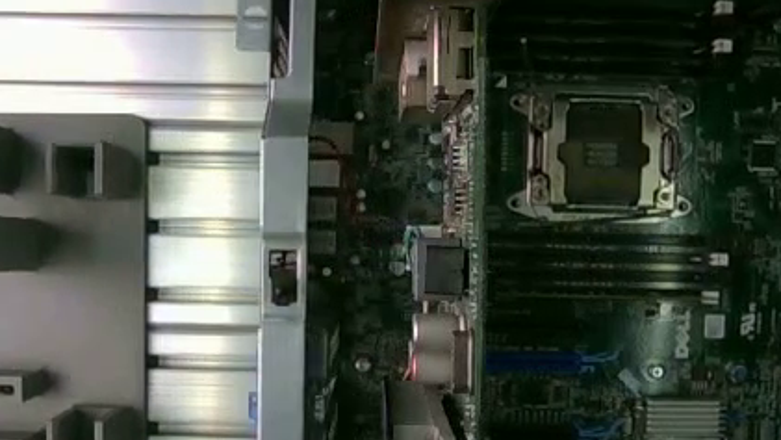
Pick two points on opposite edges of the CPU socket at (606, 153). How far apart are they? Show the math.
Real size ≈ 8.3 cm
Endpoints: (527, 153), (678, 153)
Size in pixels = 678 - 527 = 151 px
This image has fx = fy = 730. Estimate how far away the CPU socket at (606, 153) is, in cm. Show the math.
Distance from the camera = focal length · real size / size in pixels = 730 · 8.3 / 151 = 40.1 cm
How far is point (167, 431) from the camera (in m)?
0.431
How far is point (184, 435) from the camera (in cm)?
43.1
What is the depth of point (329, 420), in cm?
33.4
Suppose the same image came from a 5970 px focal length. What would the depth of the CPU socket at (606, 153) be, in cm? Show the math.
Distance from the camera = focal length · real size / size in pixels = 5970 · 8.3 / 151 = 328.2 cm
